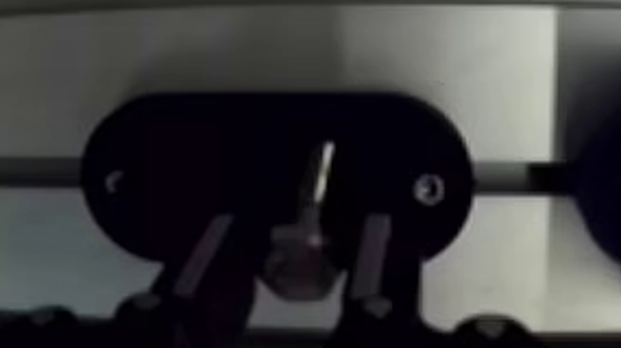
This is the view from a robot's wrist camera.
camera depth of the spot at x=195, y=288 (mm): 149
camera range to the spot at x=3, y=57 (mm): 225
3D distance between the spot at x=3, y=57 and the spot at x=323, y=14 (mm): 93
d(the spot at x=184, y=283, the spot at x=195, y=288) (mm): 5
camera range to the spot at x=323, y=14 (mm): 208
